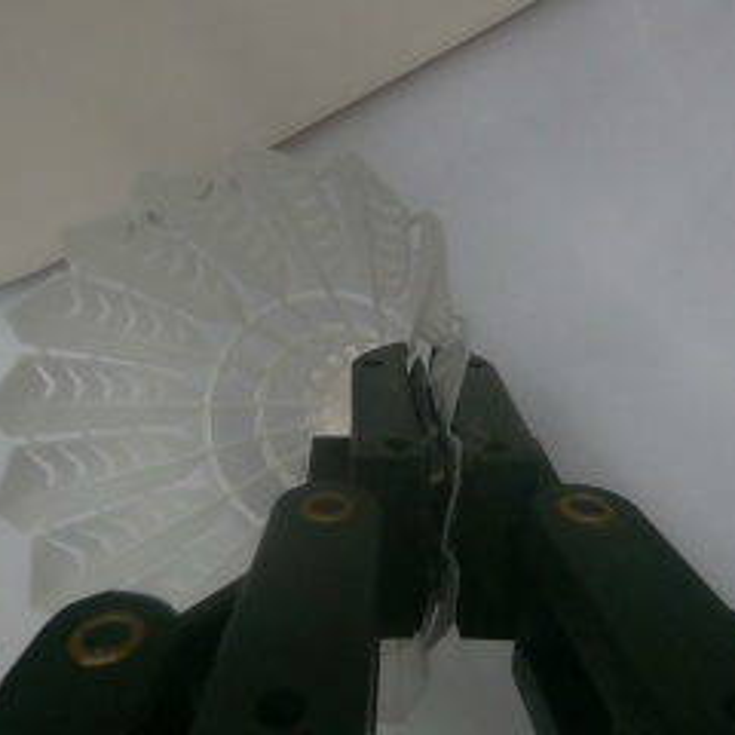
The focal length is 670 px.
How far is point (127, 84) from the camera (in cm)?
13.1
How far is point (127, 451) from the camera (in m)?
0.144
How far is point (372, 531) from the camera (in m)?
0.070
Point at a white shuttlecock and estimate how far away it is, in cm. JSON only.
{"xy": [267, 271], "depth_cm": 16.0}
